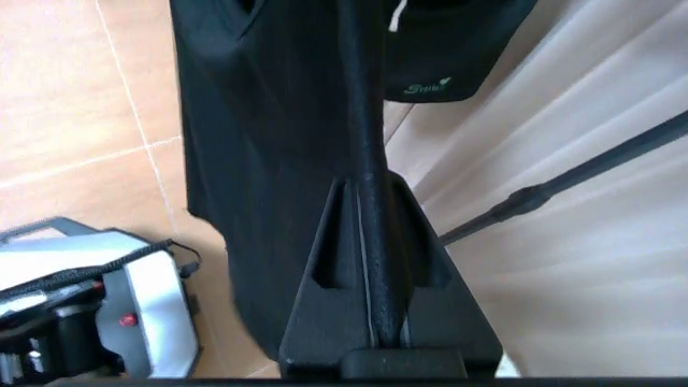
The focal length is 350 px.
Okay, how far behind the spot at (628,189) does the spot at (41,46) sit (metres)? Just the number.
0.497

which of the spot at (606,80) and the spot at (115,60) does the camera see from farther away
spot at (115,60)

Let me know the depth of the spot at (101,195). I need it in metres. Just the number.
1.022

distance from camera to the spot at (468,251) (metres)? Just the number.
1.150

